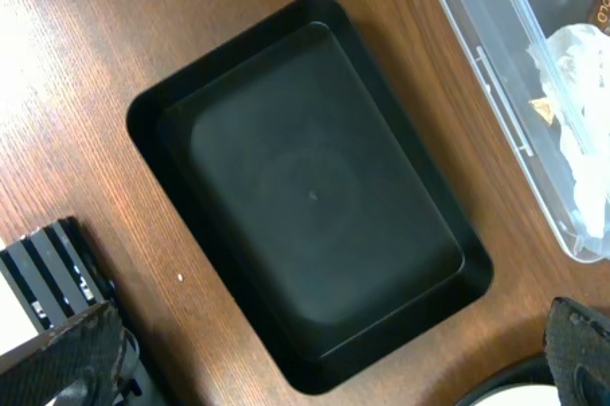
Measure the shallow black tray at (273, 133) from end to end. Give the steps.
True size ≈ 27.9 cm
Edges: (221, 47), (403, 343)
Apparent size = √((403 − 221)² + (343 − 47)²) = 347 px
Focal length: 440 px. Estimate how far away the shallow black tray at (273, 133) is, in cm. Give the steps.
Distance = focal length × true size / apparent size = 440 × 27.9 / 347 = 35.4 cm
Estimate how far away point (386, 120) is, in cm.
37.0
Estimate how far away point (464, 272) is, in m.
0.379
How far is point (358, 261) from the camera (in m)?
0.376
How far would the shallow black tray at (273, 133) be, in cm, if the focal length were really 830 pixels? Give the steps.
Distance = focal length × true size / apparent size = 830 × 27.9 / 347 = 66.7 cm
